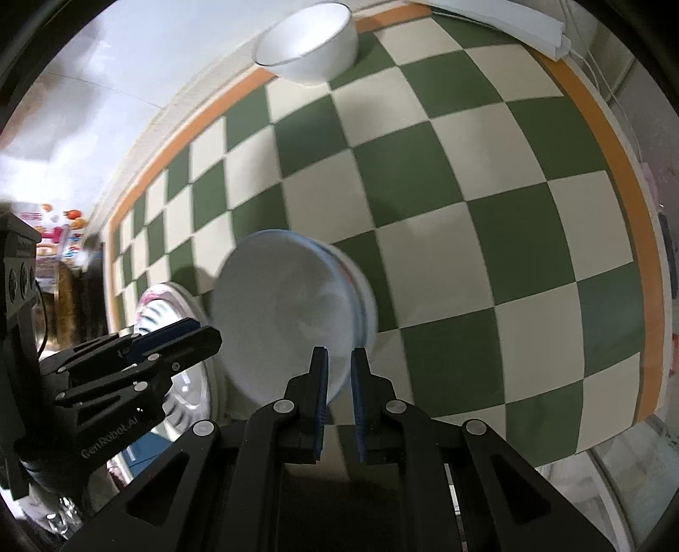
### What distance separates the spot at pixel [178, 361] from the camera?
Roughly 12.2 cm.

### What's the distance between the spot at pixel [407, 101] and the spot at pixel [301, 312]?
Roughly 20.4 cm.

### How far is the spot at pixel [169, 198] to the spot at pixel [352, 469]?
Roughly 43.6 cm.

### Which of the spot at pixel [276, 220] and the spot at pixel [127, 214] is at the front, depth-wise?
The spot at pixel [276, 220].

### what depth is the spot at pixel [352, 469] at
Roughly 21.3 cm.

